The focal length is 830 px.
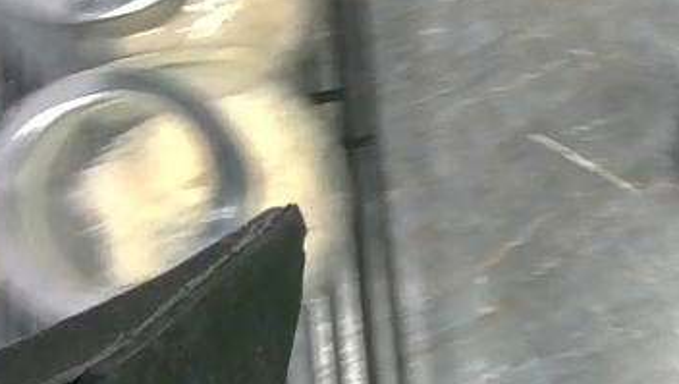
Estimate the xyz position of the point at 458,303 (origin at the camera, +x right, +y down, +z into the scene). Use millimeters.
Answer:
(66, 61, 462)

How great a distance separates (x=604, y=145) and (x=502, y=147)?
0.059 metres

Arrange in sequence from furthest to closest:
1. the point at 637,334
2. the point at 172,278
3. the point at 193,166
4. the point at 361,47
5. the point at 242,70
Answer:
the point at 361,47 > the point at 637,334 > the point at 242,70 > the point at 193,166 > the point at 172,278

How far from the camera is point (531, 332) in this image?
456 mm

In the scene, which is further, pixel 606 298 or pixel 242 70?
pixel 606 298

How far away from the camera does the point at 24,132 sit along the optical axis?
0.239 metres

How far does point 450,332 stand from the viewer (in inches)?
18.17

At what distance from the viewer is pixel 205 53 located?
0.883ft

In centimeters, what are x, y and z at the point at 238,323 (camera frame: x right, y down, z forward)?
(-1.3, 1.7, 11.9)

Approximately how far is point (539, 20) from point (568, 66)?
3.3cm

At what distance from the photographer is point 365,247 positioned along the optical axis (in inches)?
18.52

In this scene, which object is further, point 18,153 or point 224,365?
point 18,153

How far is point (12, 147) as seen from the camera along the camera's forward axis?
240 millimetres

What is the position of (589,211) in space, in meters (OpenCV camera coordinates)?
(0.141, 0.012, 0.458)

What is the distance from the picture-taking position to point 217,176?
0.234m

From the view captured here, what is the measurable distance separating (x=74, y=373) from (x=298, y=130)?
229mm

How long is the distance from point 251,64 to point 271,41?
0.016 meters

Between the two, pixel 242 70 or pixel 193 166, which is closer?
pixel 193 166

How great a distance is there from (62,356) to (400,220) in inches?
15.13

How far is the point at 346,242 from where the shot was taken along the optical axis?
0.472 metres

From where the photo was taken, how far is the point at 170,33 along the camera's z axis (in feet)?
0.844

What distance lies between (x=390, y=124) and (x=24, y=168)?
0.862ft

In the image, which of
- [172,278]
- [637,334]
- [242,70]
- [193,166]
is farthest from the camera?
[637,334]
